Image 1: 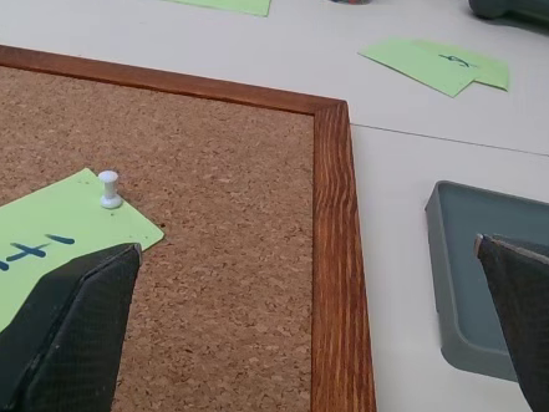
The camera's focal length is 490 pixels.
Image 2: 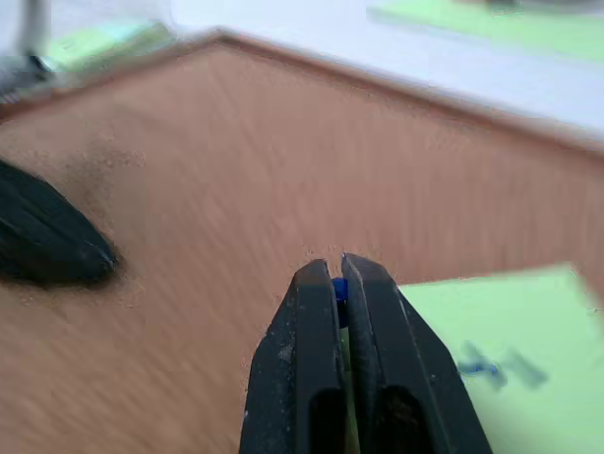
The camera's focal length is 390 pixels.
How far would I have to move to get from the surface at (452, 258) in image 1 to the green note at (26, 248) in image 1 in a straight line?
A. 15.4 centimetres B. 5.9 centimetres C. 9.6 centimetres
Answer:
A.
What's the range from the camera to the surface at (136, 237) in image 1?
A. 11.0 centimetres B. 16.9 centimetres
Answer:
B.
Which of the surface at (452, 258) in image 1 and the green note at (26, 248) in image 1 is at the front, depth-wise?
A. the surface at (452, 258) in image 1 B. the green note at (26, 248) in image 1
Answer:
B.
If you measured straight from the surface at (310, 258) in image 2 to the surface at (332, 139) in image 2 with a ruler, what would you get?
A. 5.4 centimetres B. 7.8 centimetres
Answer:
B.
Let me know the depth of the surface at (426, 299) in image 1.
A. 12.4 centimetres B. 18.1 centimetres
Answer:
B.
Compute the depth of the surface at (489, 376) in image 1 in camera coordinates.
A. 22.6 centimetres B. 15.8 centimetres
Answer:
B.
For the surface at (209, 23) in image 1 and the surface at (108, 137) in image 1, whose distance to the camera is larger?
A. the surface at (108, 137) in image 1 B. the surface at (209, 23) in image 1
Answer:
B.
